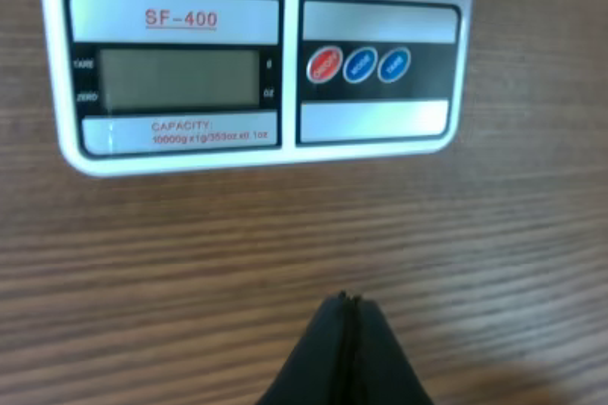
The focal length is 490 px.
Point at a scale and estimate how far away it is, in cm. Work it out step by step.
Pixel: (258, 41)
Endpoints: (46, 25), (467, 25)
Apparent size = 467 - 46 = 421 px
Physical size ~ 14.9 cm
Distance = focal length * physical size / apparent size = 490 * 14.9 / 421 = 17.3 cm
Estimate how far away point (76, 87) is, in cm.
15.3
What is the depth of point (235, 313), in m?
0.204
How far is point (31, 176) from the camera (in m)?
0.168
